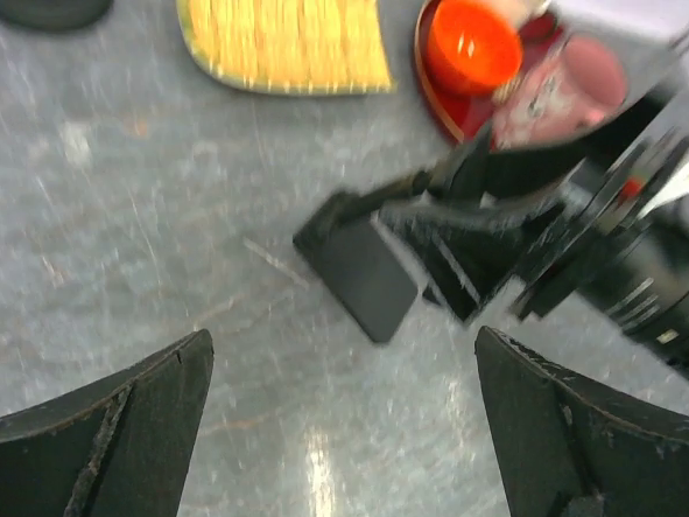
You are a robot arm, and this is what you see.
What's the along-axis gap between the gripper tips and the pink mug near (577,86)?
352 millimetres
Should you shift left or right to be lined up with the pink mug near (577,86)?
right
